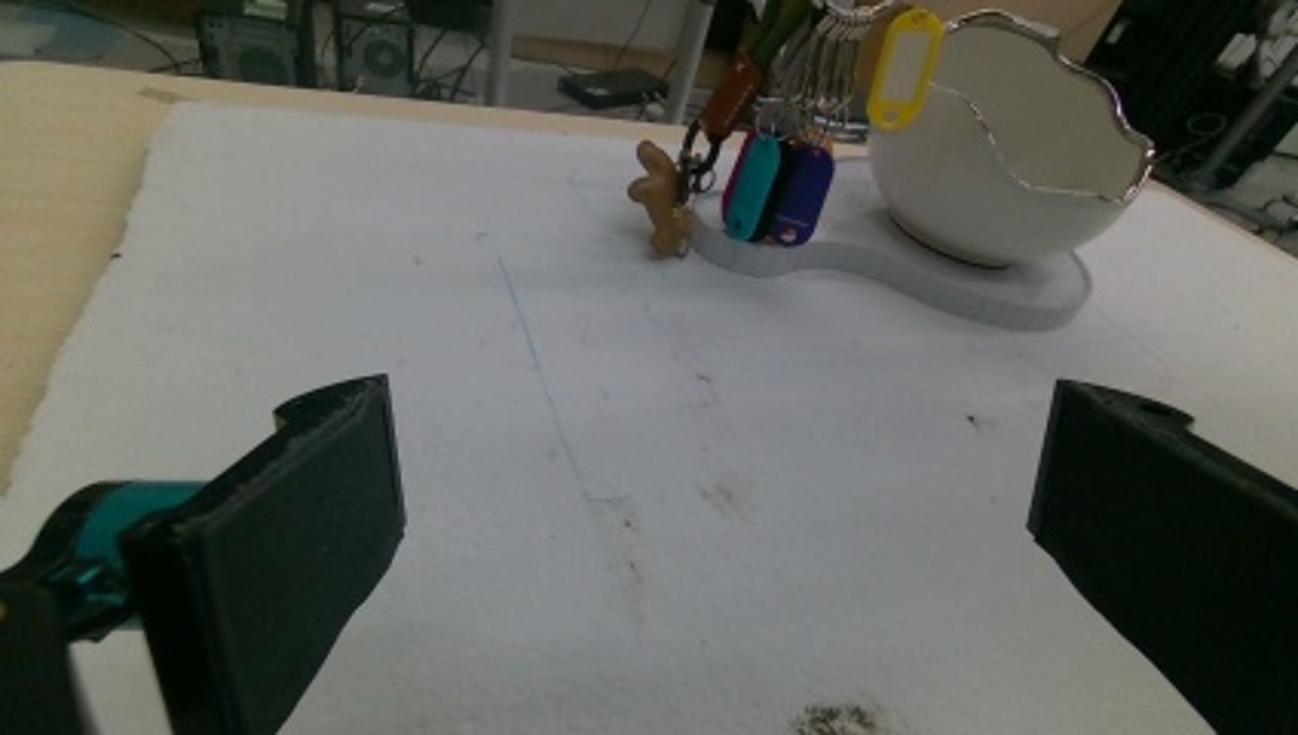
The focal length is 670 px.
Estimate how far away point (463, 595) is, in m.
0.17
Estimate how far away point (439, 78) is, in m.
1.90
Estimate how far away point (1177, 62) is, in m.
2.26
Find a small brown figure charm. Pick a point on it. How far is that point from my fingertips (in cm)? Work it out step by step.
Where the fingertips would meet: pixel (705, 411), depth: about 11.4 cm
Small brown figure charm: pixel (650, 191), depth: about 30.3 cm
Forward = object depth - fingertip depth = 30.3 - 11.4 = 18.9 cm
Right of the fingertips: about -0.9 cm
Down from the fingertips: about -8.8 cm
Straight-line distance = sqrt(forward^2 + right^2 + down^2) = sqrt(18.9^2 + (-0.9)^2 + (-8.8)^2) = 20.9 cm
